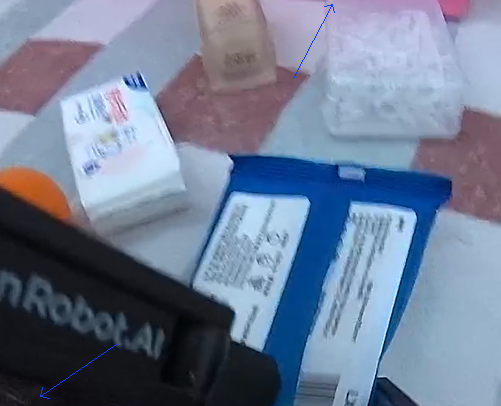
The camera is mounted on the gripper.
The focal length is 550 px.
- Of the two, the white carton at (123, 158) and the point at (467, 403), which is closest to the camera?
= point at (467, 403)
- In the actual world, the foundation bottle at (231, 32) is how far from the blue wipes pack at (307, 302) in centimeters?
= 15.0
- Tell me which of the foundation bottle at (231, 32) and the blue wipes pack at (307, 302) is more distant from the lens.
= foundation bottle
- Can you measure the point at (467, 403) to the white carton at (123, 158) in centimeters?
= 15.7
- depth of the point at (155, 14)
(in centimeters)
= 34.2
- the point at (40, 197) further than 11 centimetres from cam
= yep
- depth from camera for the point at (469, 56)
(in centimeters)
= 27.4
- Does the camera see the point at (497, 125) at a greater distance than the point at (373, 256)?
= yep
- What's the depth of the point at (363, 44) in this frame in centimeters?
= 24.0
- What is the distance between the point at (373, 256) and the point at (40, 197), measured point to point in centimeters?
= 12.3
